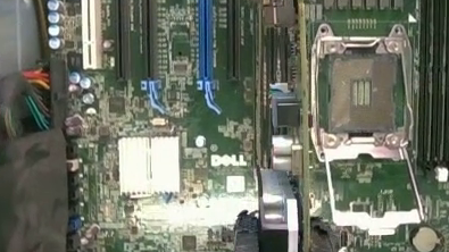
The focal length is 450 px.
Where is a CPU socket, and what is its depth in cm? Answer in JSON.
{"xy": [359, 73], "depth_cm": 33.4}
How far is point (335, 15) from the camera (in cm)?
33.2
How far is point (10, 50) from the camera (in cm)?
28.8
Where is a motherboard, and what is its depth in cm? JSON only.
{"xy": [160, 39], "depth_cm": 32.9}
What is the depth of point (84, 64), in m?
0.315
